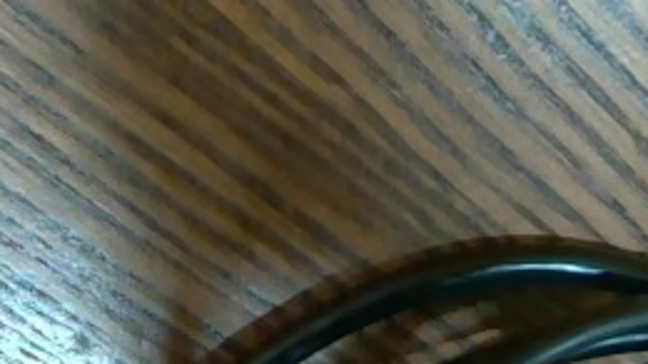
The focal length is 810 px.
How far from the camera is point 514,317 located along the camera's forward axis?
0.10m

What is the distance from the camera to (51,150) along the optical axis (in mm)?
91

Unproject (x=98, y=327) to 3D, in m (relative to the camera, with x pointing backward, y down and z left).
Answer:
(-0.098, 0.018, 0.028)

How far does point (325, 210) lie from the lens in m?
0.10

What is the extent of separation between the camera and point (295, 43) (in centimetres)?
8.9

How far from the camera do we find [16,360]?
9.9 cm

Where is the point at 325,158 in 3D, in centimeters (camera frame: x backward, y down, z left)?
(-9.3, -0.3, 0.0)

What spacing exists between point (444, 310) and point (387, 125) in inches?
0.98

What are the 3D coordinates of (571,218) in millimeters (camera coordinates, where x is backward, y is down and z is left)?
(-97, 4, -30)

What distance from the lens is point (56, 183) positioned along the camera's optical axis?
92mm

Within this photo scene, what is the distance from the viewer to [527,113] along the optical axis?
0.09 m

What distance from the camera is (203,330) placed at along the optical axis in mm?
99

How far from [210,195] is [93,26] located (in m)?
0.02

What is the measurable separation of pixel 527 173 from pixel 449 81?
0.01m

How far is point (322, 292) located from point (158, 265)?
2.0cm

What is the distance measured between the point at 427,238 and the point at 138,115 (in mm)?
36

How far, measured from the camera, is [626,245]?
99mm

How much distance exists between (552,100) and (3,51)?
0.06 meters
